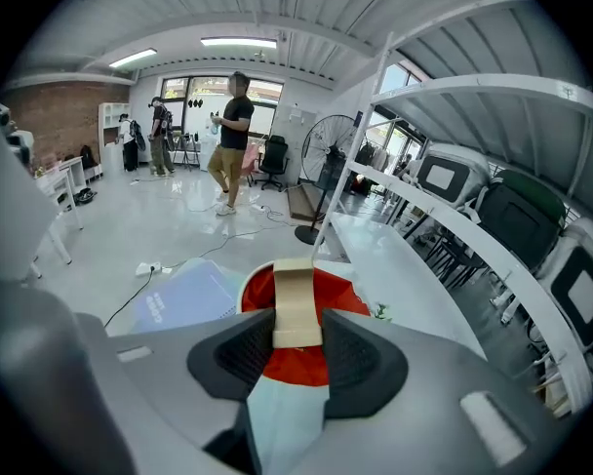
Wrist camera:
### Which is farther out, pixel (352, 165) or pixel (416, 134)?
Pixel (416, 134)

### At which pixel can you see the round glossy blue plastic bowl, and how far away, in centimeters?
Round glossy blue plastic bowl not visible

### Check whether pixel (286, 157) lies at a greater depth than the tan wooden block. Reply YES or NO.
YES

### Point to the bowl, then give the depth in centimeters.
(345, 295), 21 cm

